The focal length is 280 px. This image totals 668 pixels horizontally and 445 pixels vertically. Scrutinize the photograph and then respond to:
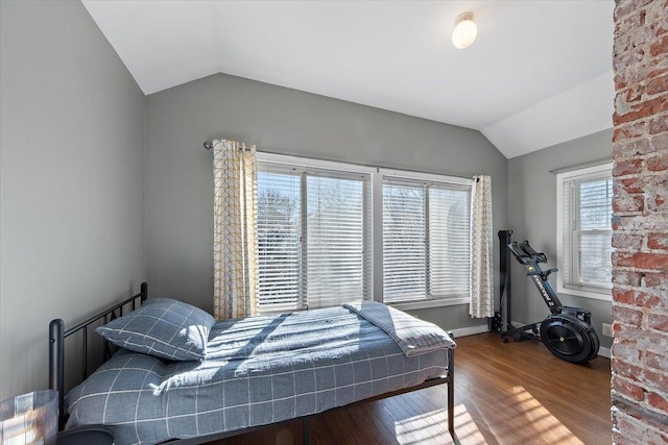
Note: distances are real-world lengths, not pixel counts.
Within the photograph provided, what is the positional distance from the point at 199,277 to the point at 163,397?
142cm

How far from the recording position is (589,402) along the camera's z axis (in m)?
2.23

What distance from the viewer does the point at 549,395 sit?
2.34 metres

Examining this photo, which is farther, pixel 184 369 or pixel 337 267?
pixel 337 267

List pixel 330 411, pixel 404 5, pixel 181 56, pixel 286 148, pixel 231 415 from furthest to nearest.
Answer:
pixel 286 148 > pixel 181 56 > pixel 404 5 > pixel 330 411 > pixel 231 415

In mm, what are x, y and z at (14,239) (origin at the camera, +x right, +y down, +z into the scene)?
(-1260, 66, 1094)

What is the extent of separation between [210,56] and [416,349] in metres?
2.83

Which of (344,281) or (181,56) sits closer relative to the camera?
(181,56)

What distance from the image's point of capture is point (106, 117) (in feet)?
6.04

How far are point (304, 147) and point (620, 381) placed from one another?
9.09ft

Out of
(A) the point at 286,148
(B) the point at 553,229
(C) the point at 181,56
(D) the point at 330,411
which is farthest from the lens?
(B) the point at 553,229

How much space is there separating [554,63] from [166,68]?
343cm

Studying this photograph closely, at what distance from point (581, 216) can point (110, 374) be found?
4.59m

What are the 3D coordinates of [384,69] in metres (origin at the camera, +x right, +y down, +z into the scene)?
(0.48, -1.44, 2.62)

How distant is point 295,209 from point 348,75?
56.6 inches

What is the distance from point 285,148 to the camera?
290 centimetres

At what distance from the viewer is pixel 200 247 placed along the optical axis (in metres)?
2.58

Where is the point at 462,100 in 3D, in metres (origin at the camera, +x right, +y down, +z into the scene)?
(1.47, -1.39, 3.17)

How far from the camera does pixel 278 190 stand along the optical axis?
9.55 feet

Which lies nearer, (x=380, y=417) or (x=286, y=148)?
(x=380, y=417)

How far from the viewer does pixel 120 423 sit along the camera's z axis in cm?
117

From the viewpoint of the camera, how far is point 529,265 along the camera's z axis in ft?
11.3

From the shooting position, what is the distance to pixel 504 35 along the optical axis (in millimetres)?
2234
